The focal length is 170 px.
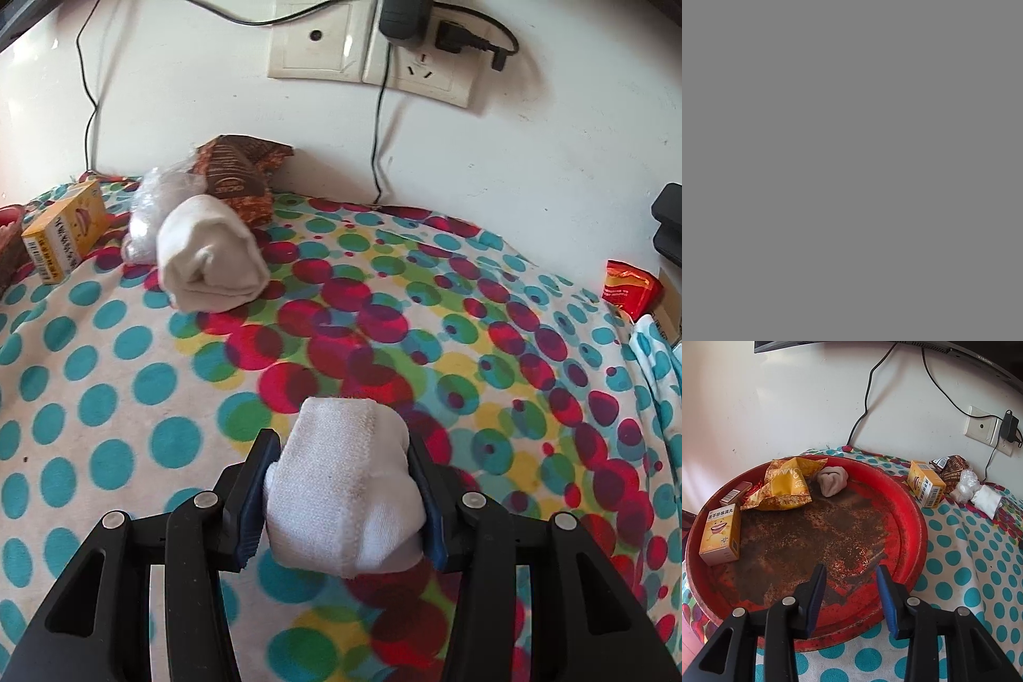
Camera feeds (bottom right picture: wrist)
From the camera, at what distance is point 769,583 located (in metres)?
0.161

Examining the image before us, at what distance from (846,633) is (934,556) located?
157 mm

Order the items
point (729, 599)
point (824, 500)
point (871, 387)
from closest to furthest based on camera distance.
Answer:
1. point (729, 599)
2. point (824, 500)
3. point (871, 387)

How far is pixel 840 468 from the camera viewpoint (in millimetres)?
288

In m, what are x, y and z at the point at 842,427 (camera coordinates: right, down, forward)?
(-0.024, -0.219, 0.410)

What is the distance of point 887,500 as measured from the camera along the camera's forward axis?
28.0 cm

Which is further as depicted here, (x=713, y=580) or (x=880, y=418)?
(x=880, y=418)

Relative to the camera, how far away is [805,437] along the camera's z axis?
1.460 feet

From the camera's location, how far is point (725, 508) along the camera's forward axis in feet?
0.672

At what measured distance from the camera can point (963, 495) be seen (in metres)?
0.289

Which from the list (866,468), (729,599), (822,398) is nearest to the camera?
(729,599)

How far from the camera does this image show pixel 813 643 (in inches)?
3.64

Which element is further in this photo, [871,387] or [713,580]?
[871,387]

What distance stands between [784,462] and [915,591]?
301 millimetres

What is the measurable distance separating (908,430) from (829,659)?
0.459 metres

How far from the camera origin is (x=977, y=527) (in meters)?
0.253

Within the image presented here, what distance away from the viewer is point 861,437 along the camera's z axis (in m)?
0.419

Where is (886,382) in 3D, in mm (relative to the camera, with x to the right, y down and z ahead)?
(79, -303, 313)

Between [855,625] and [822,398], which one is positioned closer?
[855,625]

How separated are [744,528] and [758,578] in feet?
0.306

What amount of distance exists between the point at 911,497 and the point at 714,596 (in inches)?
11.31

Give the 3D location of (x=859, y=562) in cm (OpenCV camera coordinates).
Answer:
(0.8, 5.9, 19.3)

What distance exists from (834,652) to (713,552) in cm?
17.4
